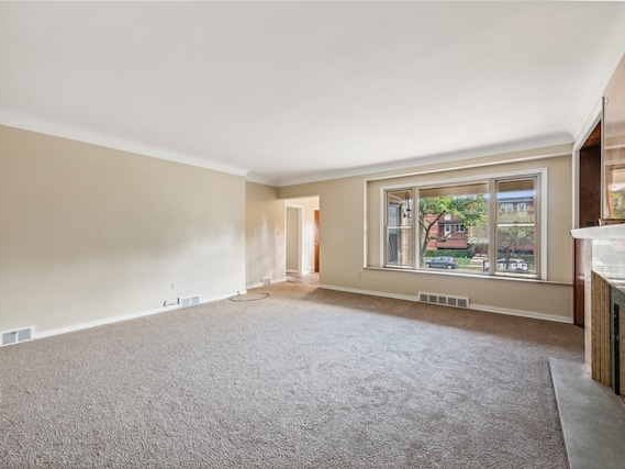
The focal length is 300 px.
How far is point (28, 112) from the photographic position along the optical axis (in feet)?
10.0

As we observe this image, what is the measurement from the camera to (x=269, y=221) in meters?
7.03

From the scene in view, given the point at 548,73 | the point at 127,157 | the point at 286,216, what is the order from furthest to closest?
the point at 286,216 → the point at 127,157 → the point at 548,73

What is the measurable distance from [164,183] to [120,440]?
3.67m

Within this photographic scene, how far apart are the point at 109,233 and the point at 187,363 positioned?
230 centimetres

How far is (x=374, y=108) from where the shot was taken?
121 inches

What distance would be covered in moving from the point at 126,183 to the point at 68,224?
897mm

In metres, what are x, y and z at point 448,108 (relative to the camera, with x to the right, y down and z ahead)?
(1.37, -1.28, 3.11)

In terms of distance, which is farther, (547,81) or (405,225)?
(405,225)

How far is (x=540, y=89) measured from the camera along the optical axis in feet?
9.02

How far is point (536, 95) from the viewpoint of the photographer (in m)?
2.86

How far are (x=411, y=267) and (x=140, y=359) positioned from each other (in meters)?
4.52

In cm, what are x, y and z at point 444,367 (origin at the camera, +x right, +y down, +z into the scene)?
(118, 119, 275)

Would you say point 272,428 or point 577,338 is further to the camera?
point 577,338

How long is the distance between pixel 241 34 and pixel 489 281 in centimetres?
466

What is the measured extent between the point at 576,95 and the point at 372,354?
10.0ft

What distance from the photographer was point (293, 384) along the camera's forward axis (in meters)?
2.38

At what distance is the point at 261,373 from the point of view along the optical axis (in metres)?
2.56

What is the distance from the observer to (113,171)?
13.0 ft

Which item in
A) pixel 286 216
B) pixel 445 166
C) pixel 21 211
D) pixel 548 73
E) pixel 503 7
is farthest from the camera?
pixel 286 216

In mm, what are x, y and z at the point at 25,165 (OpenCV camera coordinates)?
(-3213, -774, 3222)

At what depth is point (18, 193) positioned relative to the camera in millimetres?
3160

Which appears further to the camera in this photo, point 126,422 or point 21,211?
point 21,211
